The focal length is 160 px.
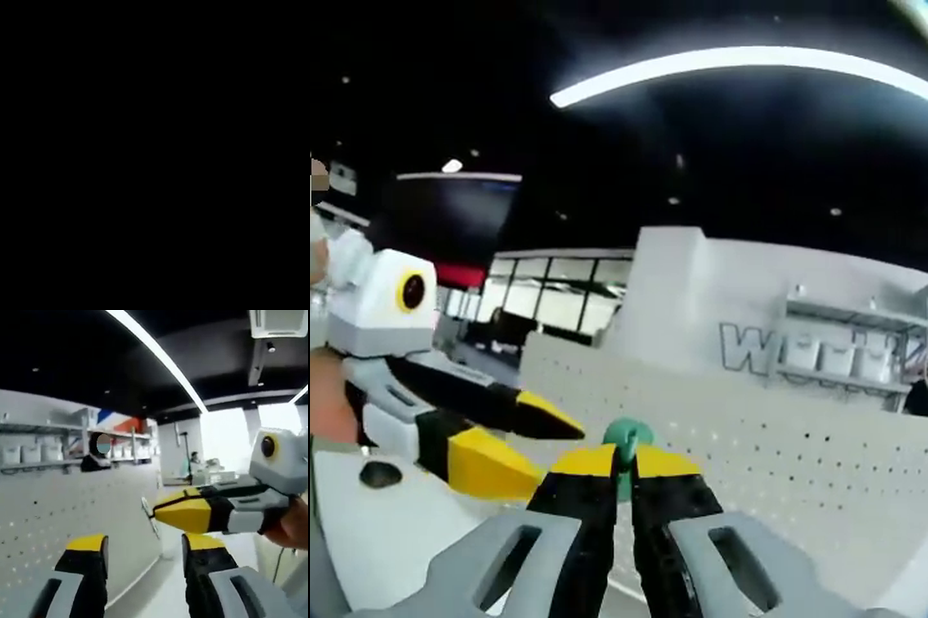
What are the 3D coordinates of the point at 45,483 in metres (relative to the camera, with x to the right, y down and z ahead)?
(-0.183, 0.035, 0.225)

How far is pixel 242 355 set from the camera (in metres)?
2.41

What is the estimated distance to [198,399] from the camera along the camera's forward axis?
4019 mm

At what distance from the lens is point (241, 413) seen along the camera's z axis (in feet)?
16.25

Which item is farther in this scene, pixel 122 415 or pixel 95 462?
pixel 122 415

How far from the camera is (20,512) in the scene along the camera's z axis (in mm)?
178

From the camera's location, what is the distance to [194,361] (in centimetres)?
272.6

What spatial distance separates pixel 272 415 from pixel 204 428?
2.67m

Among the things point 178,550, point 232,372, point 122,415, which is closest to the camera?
point 178,550

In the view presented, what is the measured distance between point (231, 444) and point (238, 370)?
2653 millimetres

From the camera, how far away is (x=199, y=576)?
6.0cm

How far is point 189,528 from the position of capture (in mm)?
126

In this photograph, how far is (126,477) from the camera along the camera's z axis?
0.43 meters

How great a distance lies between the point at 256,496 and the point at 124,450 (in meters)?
3.57

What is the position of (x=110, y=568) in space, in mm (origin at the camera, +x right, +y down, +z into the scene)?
(-105, 266, 335)

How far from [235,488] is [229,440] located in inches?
222.64

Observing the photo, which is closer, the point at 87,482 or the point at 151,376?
the point at 87,482

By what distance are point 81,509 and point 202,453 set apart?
210.68 inches

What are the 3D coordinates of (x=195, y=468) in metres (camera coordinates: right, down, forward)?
(1.001, 0.121, 3.830)

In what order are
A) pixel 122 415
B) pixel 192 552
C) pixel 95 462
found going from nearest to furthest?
pixel 192 552 → pixel 95 462 → pixel 122 415

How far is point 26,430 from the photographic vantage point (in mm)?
1825

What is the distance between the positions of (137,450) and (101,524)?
3.94 metres

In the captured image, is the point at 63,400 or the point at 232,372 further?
the point at 232,372
